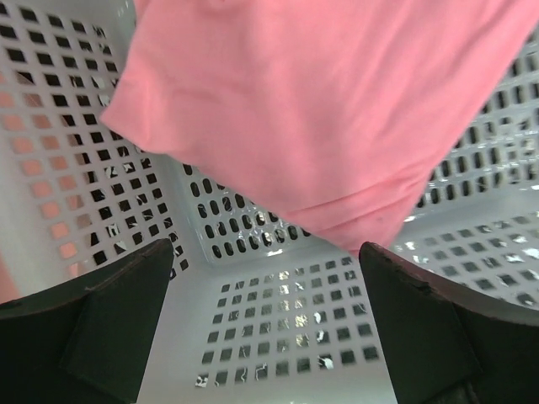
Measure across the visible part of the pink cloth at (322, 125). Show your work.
Real span ~ 20.4 cm
Edges: (109, 125), (466, 125)
Apparent span = 466 - 109 = 357 px
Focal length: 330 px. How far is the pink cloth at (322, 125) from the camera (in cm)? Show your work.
Distance = focal length * real span / apparent span = 330 * 20.4 / 357 = 18.9 cm
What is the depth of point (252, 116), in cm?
19.3
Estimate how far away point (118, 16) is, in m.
0.206
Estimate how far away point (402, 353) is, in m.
0.103
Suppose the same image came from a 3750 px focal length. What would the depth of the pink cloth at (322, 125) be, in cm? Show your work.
Distance = focal length * real span / apparent span = 3750 * 20.4 / 357 = 214.3 cm
